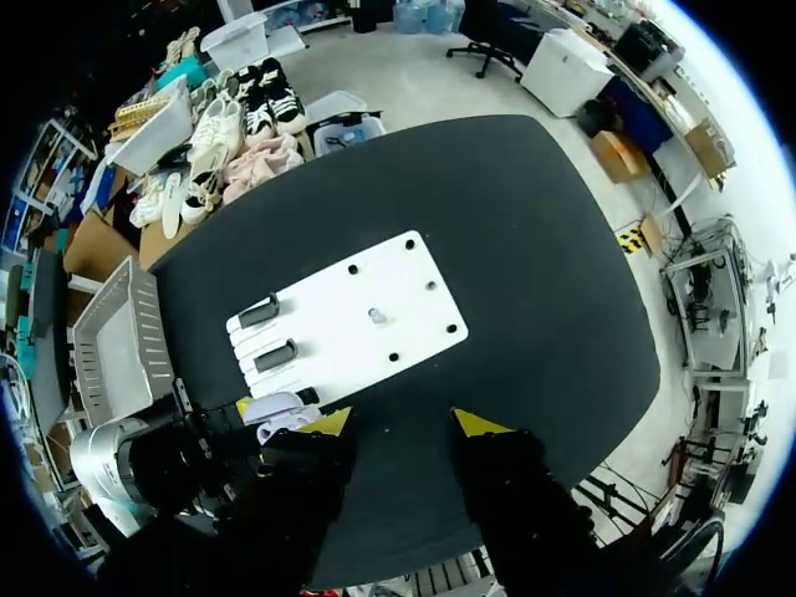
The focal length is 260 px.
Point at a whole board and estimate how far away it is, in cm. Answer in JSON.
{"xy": [411, 291], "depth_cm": 33.2}
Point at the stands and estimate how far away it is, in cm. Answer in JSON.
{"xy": [275, 356], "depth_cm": 28.8}
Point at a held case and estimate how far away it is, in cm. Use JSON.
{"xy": [275, 412], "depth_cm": 15.4}
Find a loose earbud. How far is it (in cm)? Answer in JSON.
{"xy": [373, 315], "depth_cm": 29.5}
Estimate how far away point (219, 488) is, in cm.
14.9
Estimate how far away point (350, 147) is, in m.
0.364
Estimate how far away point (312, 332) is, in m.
0.318
